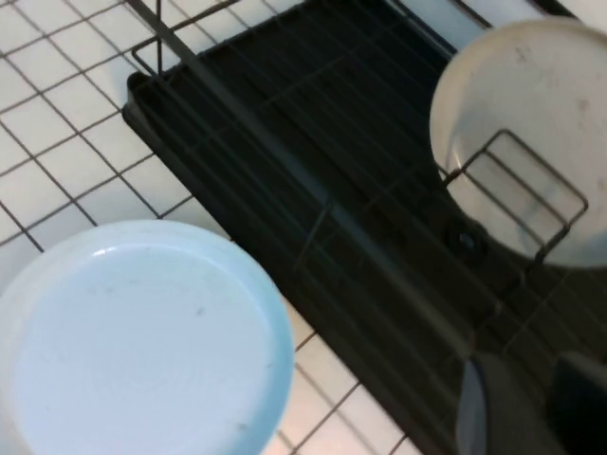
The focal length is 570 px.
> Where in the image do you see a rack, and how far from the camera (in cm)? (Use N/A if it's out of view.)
(313, 123), 52.6 centimeters
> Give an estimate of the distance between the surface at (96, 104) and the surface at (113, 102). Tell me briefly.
Best guess: 1.4 centimeters.
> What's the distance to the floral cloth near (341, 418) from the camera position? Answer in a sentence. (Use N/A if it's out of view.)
N/A
